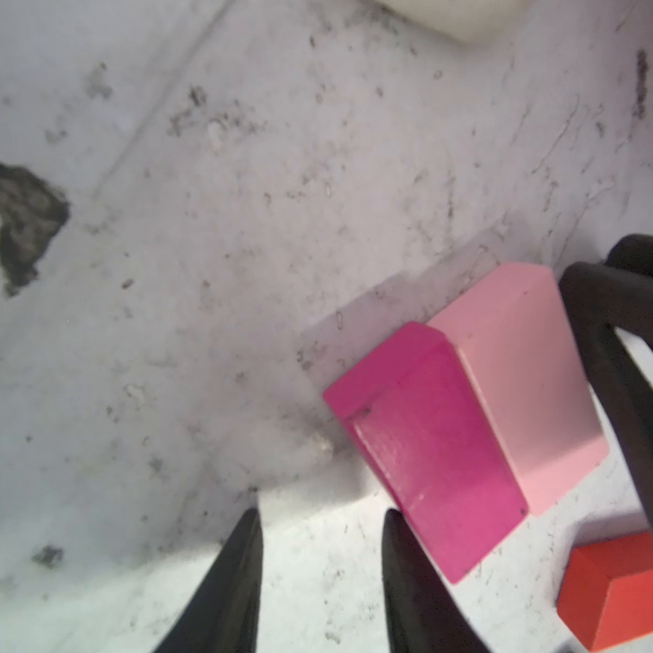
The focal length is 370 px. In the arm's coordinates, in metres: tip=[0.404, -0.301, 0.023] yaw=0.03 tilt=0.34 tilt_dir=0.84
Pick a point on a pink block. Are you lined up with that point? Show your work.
Pink block: pixel (406, 406)
Spot straight below the gripper: (316, 512)
Gap right in the picture ≈ 0.017 m
Gap up in the picture ≈ 0.036 m
Picture right, in the arm's axes = (cos(yaw), sin(yaw)) = (cos(0.03), sin(0.03)) = (1.000, 0.030)
Picture up, in the arm's axes = (-sin(yaw), cos(yaw)) = (-0.030, 1.000)
Move = gap right × picture right + gap up × picture up = 0.017 × (1.000, 0.030) + 0.036 × (-0.030, 1.000) = (0.016, 0.037) m
Goal = tip + move = (0.404, -0.301) + (0.016, 0.037) = (0.420, -0.264) m
Length of the move = √(0.016² + 0.037²) = 0.040 m
Lined up (within 0.02 m)? 0.040 ≥ 0.02, so no
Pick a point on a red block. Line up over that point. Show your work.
Red block: pixel (616, 604)
Spot straight below the gripper: (316, 512)
Gap right in the picture ≈ 0.104 m
Gap up in the picture ≈ -0.047 m
Picture right, in the arm's axes = (cos(yaw), sin(yaw)) = (cos(0.03), sin(0.03)) = (1.000, 0.030)
Picture up, in the arm's axes = (-sin(yaw), cos(yaw)) = (-0.030, 1.000)
Move = gap right × picture right + gap up × picture up = 0.104 × (1.000, 0.030) + (-0.047) × (-0.030, 1.000) = (0.105, -0.044) m
Goal = tip + move = (0.404, -0.301) + (0.105, -0.044) = (0.509, -0.345) m
Length of the move = √(0.105² + (-0.044)²) = 0.114 m
Already lined up (within 0.02 m)? 0.114 ≥ 0.02, so no
